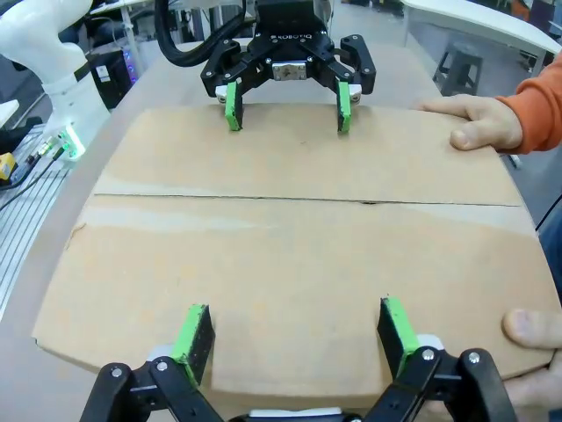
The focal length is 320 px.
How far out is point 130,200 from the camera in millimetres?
197

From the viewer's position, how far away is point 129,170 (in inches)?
8.51

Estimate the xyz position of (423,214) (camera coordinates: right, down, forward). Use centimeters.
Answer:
(8.7, -0.4, 17.6)

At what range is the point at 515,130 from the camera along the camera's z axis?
9.16 inches

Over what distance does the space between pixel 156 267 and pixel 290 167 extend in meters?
0.105

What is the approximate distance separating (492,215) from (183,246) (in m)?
0.191

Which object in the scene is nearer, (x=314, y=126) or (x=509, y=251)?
(x=509, y=251)

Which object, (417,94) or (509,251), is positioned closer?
(509,251)

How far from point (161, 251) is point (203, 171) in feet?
0.216

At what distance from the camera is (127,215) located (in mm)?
189

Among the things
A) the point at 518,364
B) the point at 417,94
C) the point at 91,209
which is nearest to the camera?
the point at 518,364

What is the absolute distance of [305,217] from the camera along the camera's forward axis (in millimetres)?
179

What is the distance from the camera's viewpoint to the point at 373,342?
13.2cm

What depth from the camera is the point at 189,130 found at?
0.244 meters

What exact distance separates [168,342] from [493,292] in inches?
6.64

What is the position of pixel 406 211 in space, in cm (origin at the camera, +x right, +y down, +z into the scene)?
(7.6, -0.6, 17.8)

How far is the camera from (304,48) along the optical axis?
25.3cm

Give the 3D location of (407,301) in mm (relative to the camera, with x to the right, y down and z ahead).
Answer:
(63, 39, 143)

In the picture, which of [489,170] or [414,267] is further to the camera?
[489,170]

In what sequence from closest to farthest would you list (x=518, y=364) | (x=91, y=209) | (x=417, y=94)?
(x=518, y=364) < (x=91, y=209) < (x=417, y=94)

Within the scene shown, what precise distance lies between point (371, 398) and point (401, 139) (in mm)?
183

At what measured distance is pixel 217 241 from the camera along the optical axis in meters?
0.172

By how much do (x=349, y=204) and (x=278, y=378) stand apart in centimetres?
10.5
